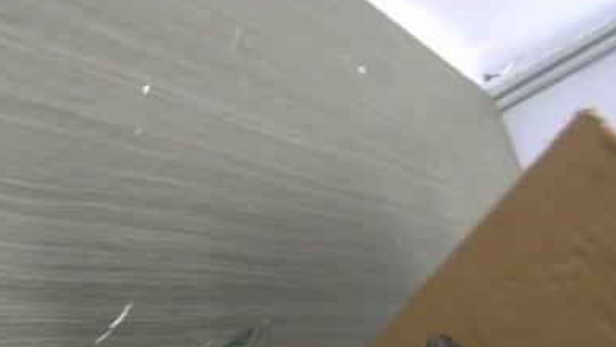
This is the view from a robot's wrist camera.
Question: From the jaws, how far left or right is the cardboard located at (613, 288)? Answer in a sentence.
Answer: The sideways correction needed to align the end effector with the cardboard is 56 mm right.

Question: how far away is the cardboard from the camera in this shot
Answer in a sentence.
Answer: From the lens, the cardboard is about 128 mm away.

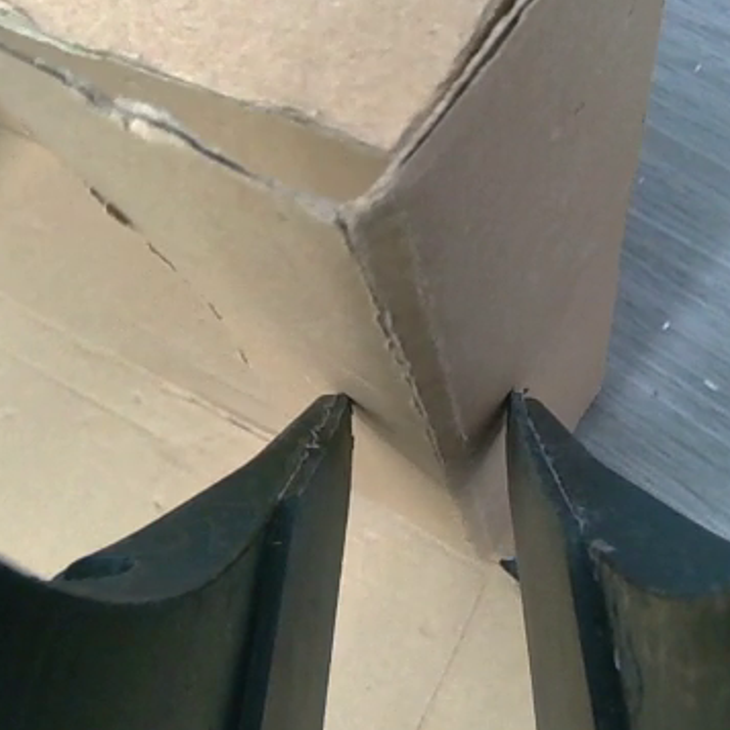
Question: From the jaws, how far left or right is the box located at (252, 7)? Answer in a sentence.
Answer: The sideways correction needed to align the end effector with the box located at (252, 7) is 16 mm left.

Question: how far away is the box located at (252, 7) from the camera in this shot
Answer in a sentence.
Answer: From the lens, the box located at (252, 7) is about 78 mm away.

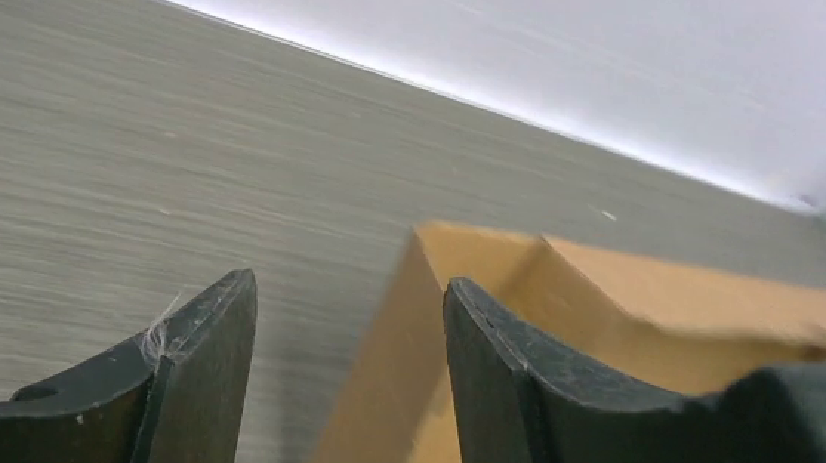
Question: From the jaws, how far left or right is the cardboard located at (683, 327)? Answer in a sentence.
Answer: The sideways correction needed to align the end effector with the cardboard is 131 mm right.

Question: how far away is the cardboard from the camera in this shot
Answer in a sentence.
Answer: From the lens, the cardboard is about 225 mm away.

